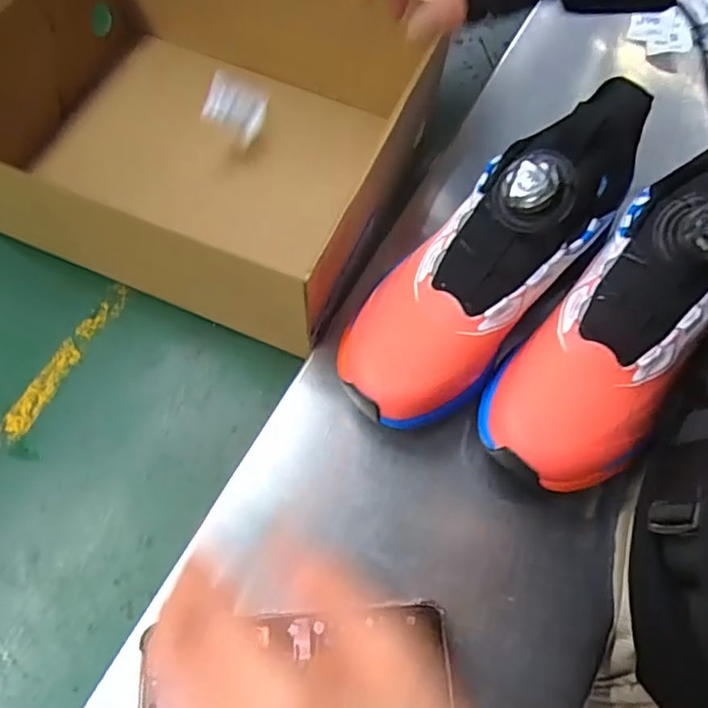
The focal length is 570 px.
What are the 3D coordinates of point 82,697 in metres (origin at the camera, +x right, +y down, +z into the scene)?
(-0.157, 0.199, 0.333)

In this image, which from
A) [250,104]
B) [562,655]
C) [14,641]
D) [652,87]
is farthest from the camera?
[652,87]

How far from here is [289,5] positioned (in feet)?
1.43

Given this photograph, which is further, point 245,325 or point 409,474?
point 245,325

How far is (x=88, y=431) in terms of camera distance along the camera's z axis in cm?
39.3

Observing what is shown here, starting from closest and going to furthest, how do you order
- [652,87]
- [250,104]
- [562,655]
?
[562,655]
[250,104]
[652,87]

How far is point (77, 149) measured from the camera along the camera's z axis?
486 mm

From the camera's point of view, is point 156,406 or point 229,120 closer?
point 156,406

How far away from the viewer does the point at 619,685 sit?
1.112ft

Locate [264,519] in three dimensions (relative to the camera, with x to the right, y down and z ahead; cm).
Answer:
(-5.3, 9.8, 34.1)

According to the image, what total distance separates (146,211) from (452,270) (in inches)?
11.23

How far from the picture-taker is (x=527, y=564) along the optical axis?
1.111ft

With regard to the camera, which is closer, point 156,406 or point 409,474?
point 409,474

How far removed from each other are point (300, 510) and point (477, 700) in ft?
0.45

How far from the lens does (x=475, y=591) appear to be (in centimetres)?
33.1

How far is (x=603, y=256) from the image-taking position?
325 millimetres

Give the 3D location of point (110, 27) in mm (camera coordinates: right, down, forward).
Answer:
(-215, -289, 507)

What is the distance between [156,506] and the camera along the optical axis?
0.38 meters

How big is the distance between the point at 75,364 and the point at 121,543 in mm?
133

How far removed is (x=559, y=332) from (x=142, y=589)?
0.30m

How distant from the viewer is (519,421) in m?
0.32

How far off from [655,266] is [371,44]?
279 millimetres

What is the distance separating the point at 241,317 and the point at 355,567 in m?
0.19
